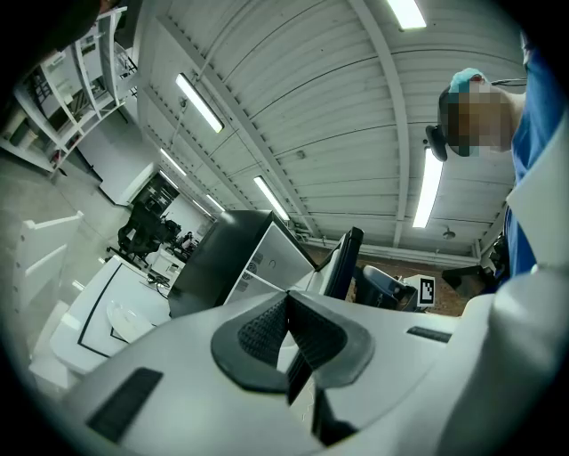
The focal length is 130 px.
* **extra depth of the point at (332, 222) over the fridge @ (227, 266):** 2.7 m
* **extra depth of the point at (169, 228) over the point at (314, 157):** 0.6 m
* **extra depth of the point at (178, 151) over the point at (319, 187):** 0.8 m
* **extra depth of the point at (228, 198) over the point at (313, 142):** 2.6 m
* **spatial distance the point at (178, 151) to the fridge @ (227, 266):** 5.0 m
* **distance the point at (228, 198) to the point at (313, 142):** 3.5 m
